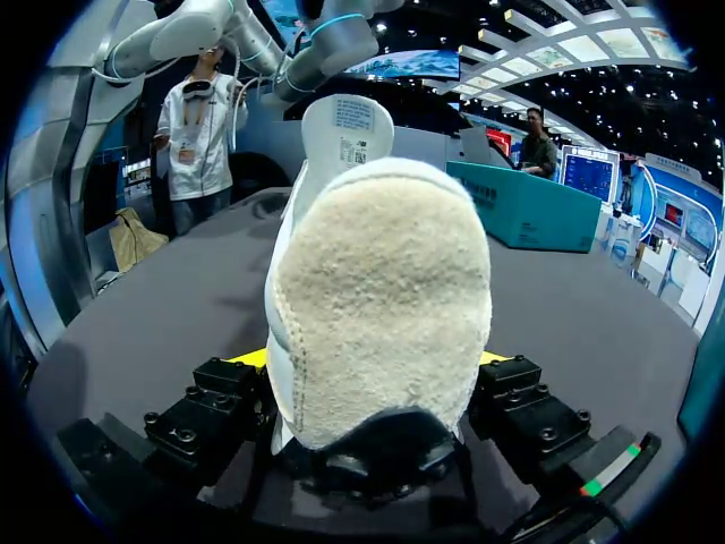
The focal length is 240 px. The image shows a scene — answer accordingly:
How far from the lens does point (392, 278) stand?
0.048 meters

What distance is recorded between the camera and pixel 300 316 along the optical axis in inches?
1.99

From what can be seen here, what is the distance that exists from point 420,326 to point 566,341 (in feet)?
0.710

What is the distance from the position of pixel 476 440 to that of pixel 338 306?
119mm

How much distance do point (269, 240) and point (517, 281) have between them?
1.177 feet

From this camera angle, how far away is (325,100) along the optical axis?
0.137 metres

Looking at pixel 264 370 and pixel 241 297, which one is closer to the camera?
pixel 264 370

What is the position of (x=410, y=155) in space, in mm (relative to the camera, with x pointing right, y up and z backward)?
(471, 1151, -2430)

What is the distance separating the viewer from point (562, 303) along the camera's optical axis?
8.62 inches

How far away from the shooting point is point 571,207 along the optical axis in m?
0.352

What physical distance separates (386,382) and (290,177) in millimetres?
2670

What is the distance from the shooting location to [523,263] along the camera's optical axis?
32.7cm

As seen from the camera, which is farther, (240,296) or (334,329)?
(240,296)

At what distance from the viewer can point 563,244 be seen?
1.276ft

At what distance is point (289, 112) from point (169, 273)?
2.732 m

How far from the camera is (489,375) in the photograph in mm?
70

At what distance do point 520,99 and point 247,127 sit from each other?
6.430 m

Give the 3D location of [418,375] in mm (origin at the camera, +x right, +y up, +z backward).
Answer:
(11, -26, -49)

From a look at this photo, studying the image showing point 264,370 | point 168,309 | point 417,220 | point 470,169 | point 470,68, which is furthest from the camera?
point 470,68

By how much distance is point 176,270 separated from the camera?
0.238 m

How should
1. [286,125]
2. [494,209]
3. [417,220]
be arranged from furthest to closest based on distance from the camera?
[286,125] > [494,209] > [417,220]

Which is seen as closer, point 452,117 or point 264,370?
point 264,370

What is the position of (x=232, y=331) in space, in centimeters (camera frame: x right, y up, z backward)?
(-10.6, -5.5, -16.2)
